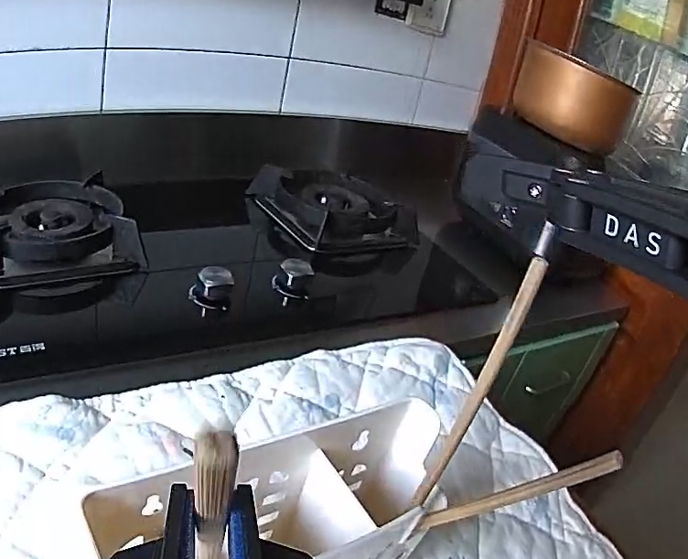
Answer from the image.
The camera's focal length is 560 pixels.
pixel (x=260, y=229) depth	83.2 cm
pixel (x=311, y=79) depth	101.8 cm
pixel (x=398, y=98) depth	115.4 cm
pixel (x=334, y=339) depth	64.0 cm
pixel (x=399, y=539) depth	26.4 cm
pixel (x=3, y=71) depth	70.1 cm
